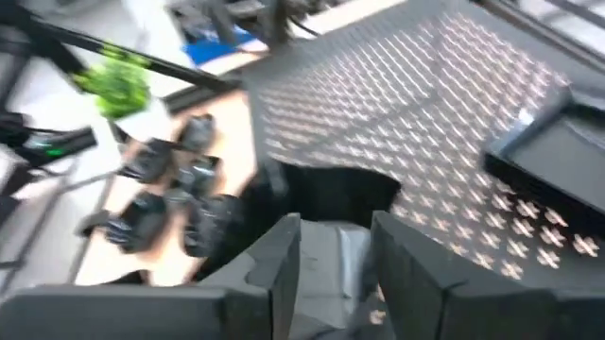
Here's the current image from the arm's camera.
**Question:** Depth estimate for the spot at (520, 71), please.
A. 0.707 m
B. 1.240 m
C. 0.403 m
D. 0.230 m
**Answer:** C

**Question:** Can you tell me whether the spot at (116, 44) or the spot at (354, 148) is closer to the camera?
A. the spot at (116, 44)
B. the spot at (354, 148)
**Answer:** B

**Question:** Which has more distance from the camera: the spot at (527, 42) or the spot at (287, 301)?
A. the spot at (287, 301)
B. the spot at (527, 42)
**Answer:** B

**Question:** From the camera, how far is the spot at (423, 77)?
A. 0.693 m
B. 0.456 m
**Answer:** B

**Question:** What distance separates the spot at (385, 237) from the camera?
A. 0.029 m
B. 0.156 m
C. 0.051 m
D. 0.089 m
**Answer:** D

